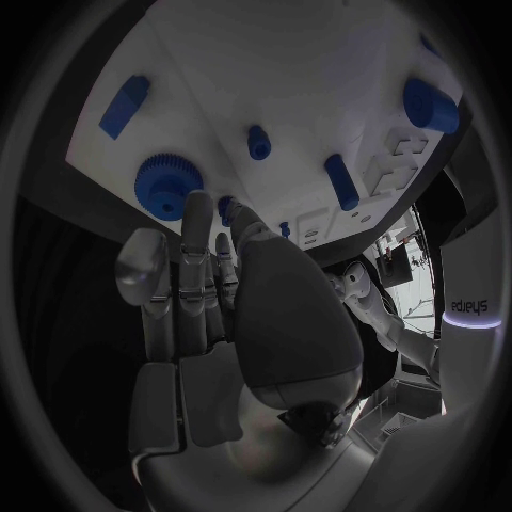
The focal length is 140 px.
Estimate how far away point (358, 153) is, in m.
0.109
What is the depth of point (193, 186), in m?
0.107
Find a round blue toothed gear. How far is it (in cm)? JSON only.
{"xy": [164, 181], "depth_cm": 9.4}
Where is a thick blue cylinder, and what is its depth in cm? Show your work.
Location: (341, 181)
Endpoints: (331, 156), (353, 208)
Size in the image = √((353 - 331)² + (208 - 156)²) = 56 px
True size ≈ 3.9 cm
Distance from the camera = focal length · true size / size in the image = 140 · 3.9 / 56 = 9.8 cm
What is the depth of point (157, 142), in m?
0.076
